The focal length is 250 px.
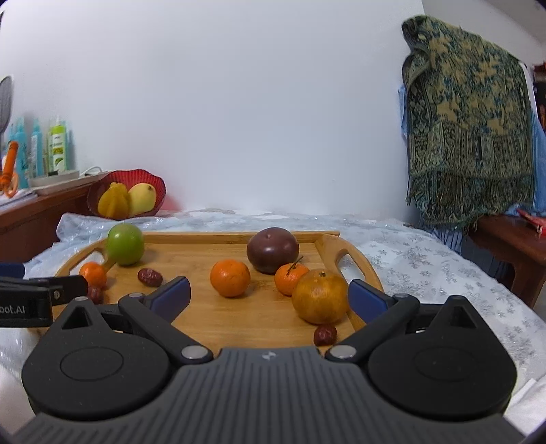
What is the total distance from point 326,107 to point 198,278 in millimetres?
577

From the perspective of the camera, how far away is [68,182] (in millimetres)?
481

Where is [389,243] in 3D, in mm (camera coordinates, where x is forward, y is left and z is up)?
(422, -215, -46)

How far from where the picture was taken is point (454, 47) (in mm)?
492

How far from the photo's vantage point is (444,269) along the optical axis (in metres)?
0.32

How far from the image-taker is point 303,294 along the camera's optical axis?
20.7 cm

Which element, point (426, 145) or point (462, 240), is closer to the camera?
point (462, 240)

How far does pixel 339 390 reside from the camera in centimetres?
4.3

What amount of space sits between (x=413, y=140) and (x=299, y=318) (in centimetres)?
63.9

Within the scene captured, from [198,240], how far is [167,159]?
42.0 centimetres

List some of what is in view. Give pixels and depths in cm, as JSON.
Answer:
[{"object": "large orange", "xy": [319, 295], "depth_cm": 19.9}]

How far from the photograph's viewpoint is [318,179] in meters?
0.71

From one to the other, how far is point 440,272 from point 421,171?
377 mm

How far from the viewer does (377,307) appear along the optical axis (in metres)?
0.10

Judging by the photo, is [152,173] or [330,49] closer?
[330,49]

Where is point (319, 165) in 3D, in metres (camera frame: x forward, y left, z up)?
(0.695, -0.137, 0.149)

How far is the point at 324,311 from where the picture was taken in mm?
197

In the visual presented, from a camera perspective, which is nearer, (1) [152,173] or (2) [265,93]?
(2) [265,93]
